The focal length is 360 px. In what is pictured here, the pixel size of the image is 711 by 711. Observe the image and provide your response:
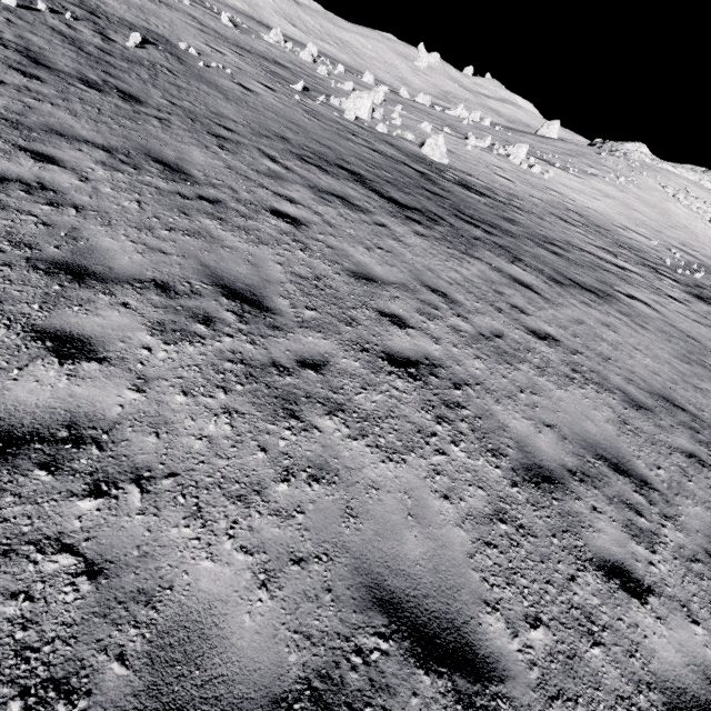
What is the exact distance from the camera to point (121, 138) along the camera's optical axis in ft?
22.4

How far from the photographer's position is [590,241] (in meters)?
19.8

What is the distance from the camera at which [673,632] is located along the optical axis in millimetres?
3377

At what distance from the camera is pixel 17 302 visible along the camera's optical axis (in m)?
3.30

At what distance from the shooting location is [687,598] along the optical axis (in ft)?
12.3

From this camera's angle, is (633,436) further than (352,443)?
Yes

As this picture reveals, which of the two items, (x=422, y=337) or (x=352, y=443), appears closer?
(x=352, y=443)

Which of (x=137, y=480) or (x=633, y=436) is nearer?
(x=137, y=480)

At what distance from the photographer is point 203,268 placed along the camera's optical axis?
478 centimetres

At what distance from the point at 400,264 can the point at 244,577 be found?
633cm

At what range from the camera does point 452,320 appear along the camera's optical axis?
6488 mm

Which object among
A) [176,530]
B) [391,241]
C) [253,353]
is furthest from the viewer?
[391,241]

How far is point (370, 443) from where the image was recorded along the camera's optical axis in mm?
3664

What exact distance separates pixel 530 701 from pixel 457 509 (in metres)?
1.37

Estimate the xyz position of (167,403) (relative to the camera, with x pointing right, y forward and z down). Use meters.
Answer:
(-1.66, 3.12, 0.42)

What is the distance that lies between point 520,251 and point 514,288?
4.16 m

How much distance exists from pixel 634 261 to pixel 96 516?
25.8 m

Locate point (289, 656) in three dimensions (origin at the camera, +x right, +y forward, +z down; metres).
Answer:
(-0.41, 2.19, 1.85)

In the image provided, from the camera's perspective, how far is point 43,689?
1751mm

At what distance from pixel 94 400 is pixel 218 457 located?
1.10 meters

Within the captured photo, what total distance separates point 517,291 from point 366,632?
28.3 feet

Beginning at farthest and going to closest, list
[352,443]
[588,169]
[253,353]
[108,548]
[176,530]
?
[588,169] → [253,353] → [352,443] → [176,530] → [108,548]

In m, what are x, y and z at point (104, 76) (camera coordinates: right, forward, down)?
(-6.49, 9.20, -7.23)
